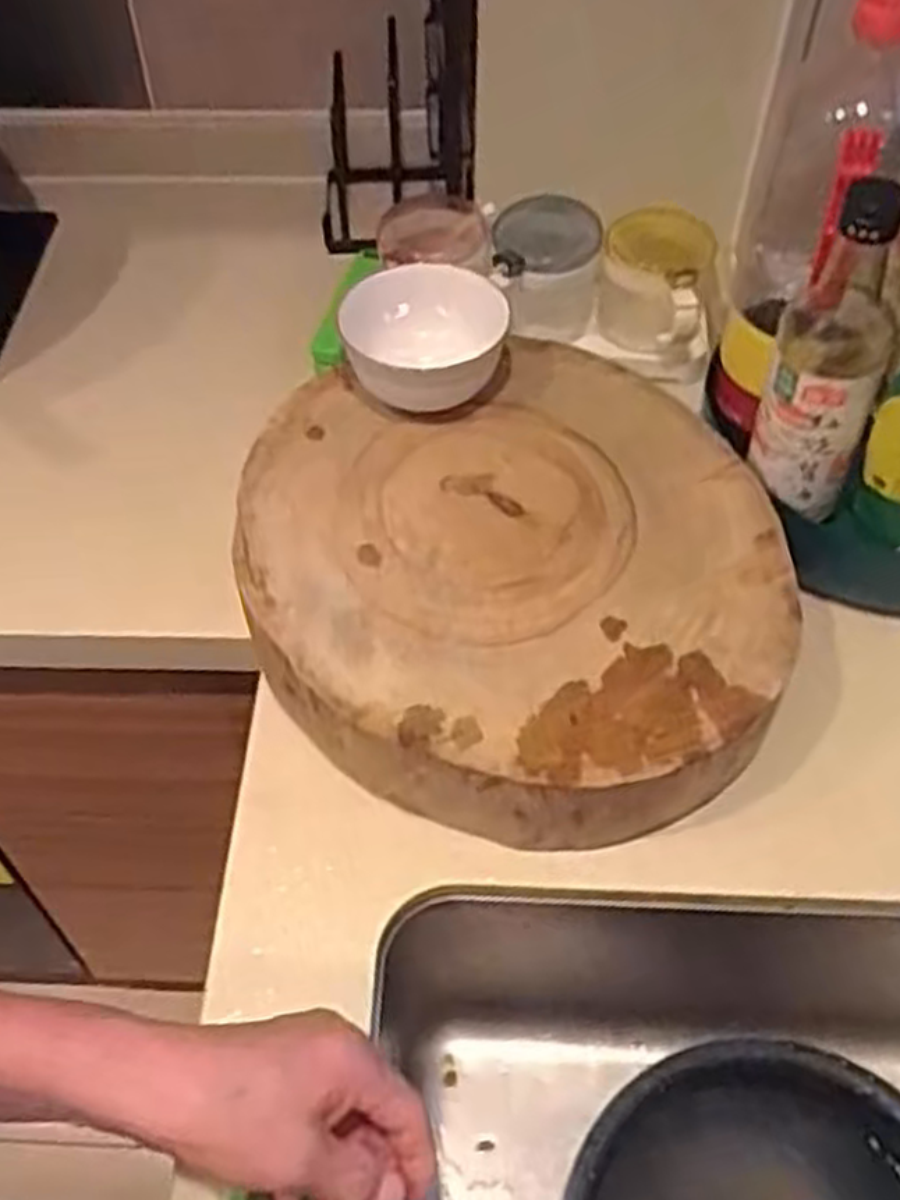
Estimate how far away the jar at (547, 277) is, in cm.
84.0
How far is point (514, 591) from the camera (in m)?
0.631
